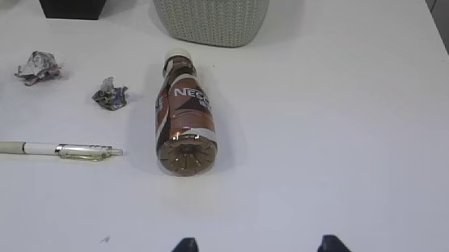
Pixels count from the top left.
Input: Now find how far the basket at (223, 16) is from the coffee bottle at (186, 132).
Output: Somewhere around 201 millimetres.
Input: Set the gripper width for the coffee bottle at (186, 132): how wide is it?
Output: Maybe 53 millimetres.
